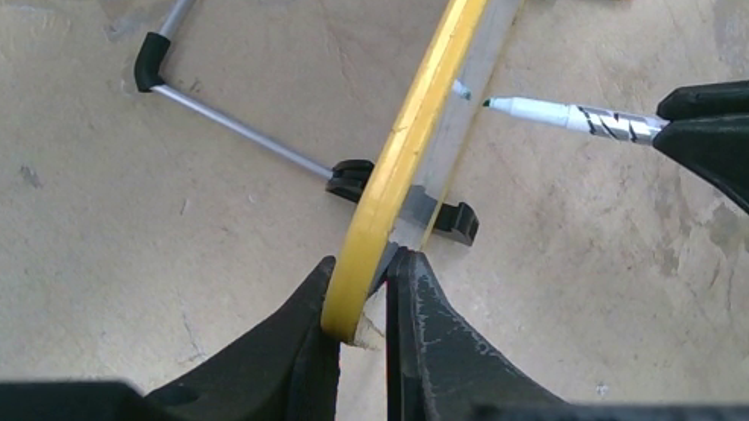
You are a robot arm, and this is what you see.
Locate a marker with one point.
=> (568, 117)
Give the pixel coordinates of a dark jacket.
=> I can't answer that: there isn't a dark jacket in the photo.
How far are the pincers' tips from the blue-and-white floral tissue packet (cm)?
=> I can't see the blue-and-white floral tissue packet here.
